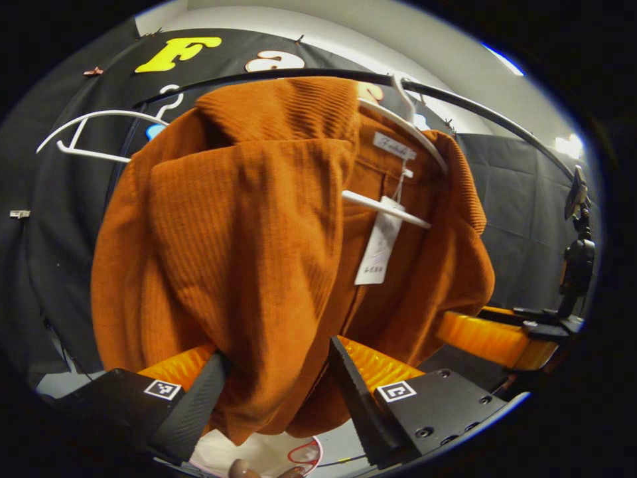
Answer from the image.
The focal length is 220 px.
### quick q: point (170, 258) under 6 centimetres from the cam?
No

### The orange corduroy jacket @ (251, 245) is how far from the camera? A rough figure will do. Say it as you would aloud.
Nine centimetres

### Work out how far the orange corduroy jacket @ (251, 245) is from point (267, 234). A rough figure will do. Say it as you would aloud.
One centimetre

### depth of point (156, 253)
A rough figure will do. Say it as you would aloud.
Nine centimetres

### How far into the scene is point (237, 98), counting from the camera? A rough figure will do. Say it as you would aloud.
Nine centimetres

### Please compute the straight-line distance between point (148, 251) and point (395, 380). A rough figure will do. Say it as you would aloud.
Fifteen centimetres

